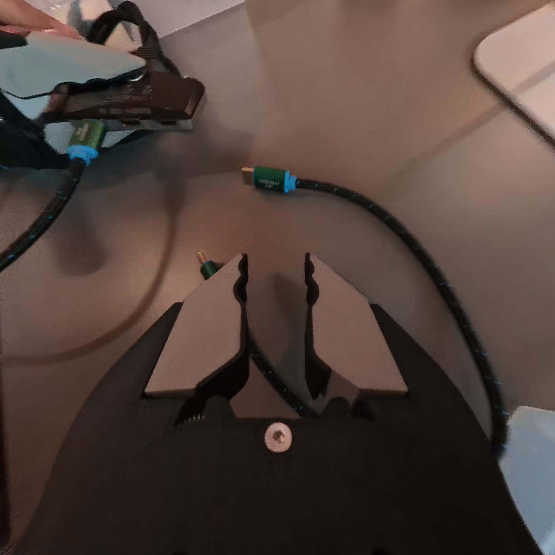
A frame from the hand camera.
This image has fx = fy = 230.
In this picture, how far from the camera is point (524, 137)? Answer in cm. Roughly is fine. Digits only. 17
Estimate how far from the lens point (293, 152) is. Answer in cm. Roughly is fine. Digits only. 20
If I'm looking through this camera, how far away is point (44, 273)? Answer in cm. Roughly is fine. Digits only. 21
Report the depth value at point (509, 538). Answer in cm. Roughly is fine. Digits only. 4
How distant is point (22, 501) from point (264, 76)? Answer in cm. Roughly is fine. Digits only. 39
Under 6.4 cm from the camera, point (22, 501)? No
